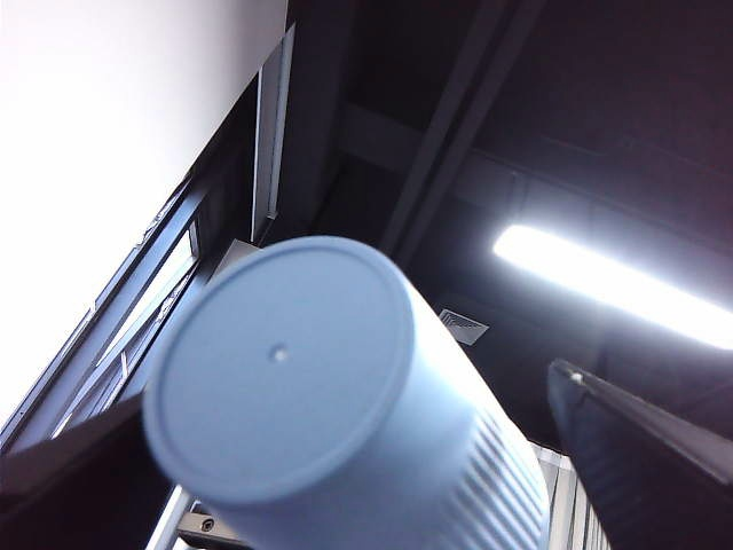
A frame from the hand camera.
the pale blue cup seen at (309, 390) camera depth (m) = 0.084
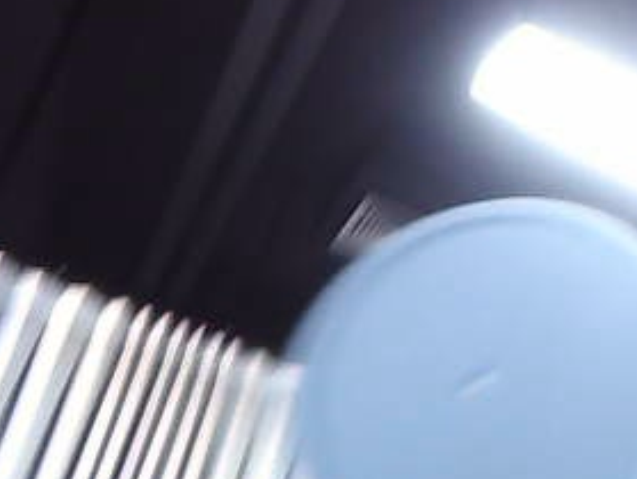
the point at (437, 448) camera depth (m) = 0.149
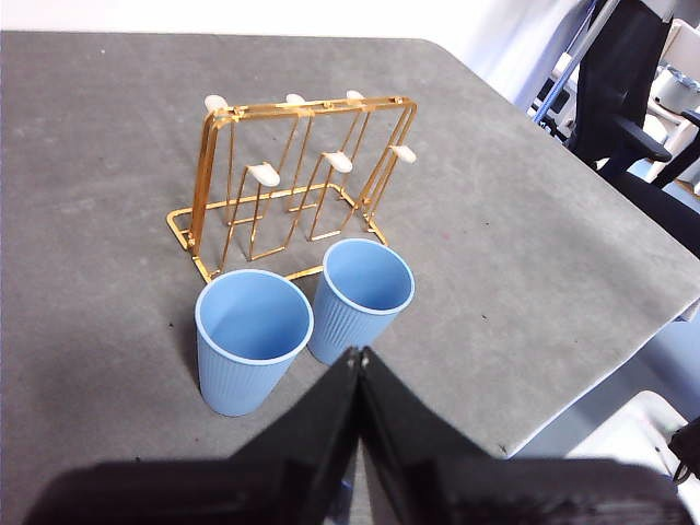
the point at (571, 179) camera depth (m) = 0.905
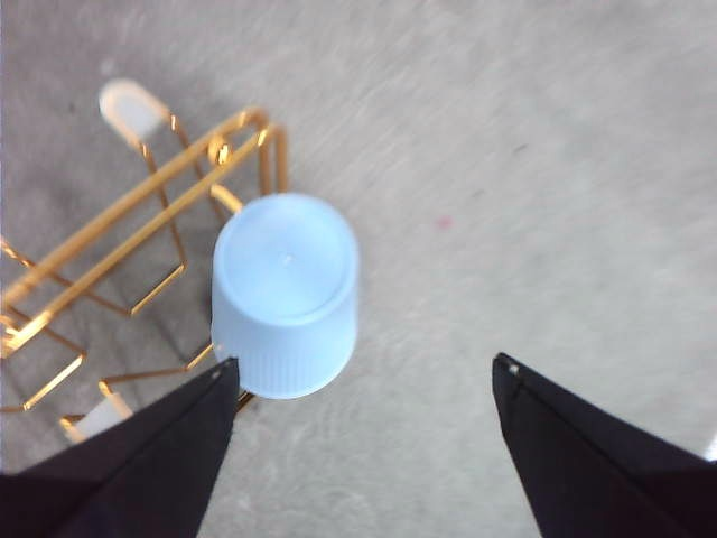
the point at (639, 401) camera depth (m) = 0.361
